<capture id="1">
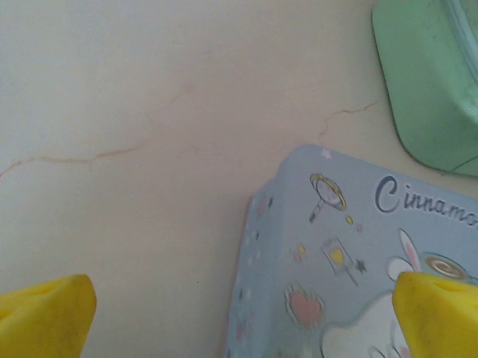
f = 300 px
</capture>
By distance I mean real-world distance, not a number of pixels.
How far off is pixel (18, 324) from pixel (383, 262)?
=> approx. 14.0 cm
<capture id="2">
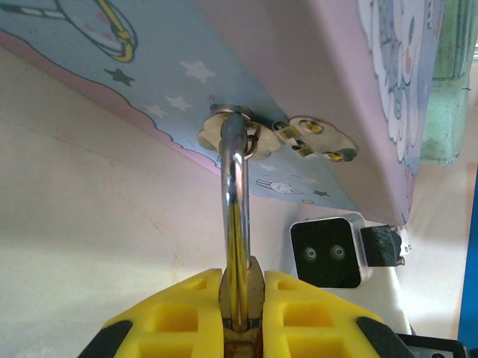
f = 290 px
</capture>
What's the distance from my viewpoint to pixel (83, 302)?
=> approx. 9.1 cm
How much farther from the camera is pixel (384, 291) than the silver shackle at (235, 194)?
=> approx. 9.7 cm
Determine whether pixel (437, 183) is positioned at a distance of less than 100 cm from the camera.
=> yes
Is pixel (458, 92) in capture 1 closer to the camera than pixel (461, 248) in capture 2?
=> yes
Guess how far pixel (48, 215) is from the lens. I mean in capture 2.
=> approx. 8.0 cm
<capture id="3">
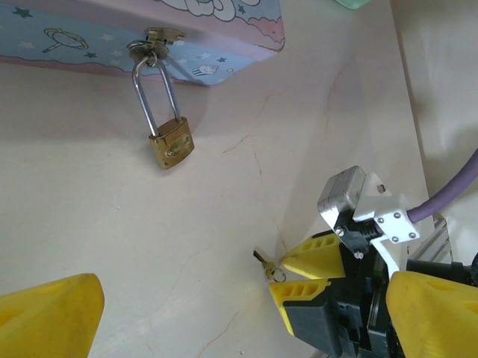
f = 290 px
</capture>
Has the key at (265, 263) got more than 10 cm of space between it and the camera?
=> yes
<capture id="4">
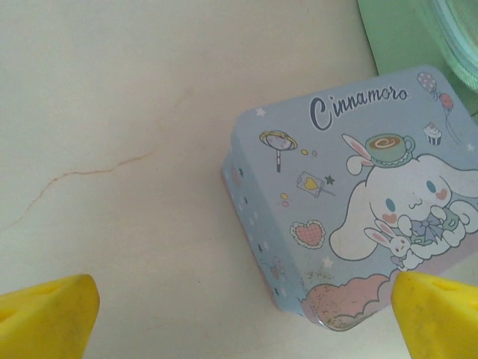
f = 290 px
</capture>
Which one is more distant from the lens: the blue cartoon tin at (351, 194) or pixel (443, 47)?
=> pixel (443, 47)
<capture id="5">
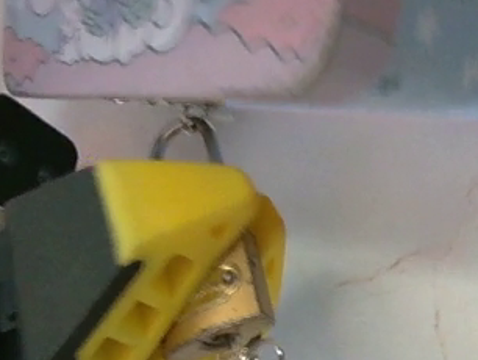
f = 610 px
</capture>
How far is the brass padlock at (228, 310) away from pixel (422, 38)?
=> approx. 7.6 cm
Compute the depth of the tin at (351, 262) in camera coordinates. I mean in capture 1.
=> approx. 13.7 cm
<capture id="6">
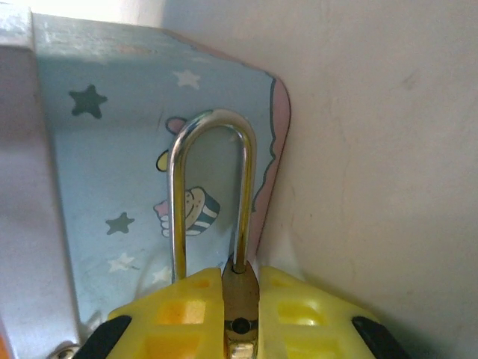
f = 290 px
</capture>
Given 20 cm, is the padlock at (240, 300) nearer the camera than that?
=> yes
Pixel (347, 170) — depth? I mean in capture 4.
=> approx. 17.4 cm
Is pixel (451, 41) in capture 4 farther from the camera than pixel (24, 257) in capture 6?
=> yes
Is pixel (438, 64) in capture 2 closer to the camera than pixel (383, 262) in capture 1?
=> no
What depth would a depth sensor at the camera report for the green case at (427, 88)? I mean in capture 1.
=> approx. 24.9 cm
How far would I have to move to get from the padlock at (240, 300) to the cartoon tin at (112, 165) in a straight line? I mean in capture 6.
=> approx. 4.9 cm
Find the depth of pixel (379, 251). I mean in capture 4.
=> approx. 16.2 cm
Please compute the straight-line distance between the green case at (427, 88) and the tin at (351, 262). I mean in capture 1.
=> approx. 19.4 cm
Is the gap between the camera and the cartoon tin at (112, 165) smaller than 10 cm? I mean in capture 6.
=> yes
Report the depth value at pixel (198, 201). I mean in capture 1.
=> approx. 20.5 cm
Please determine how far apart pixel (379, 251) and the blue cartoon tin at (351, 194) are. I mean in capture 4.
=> approx. 3.5 cm
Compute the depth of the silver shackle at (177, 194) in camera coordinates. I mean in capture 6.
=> approx. 6.7 cm
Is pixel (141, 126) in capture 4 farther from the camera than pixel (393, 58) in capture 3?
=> no
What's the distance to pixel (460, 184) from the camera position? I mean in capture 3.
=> approx. 15.2 cm
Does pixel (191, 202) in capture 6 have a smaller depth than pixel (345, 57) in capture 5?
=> yes
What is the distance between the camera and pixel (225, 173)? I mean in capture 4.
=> approx. 22.4 cm
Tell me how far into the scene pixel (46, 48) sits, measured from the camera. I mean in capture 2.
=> approx. 6.7 cm
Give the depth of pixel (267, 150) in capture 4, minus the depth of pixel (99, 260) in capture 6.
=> 9.6 cm
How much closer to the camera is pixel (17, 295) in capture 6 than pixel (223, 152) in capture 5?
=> 18.2 cm
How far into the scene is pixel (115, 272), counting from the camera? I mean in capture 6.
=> approx. 7.6 cm
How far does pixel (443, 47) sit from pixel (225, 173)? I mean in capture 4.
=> approx. 19.8 cm
